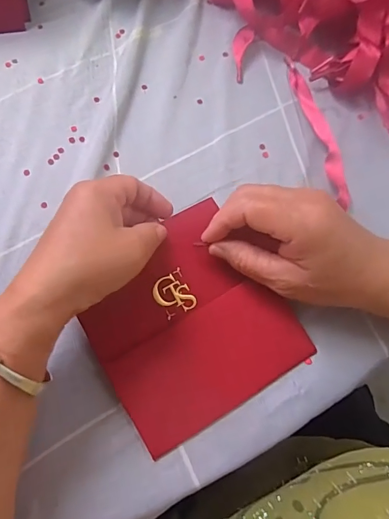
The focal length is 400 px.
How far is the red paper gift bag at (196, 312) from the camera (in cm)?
29.0
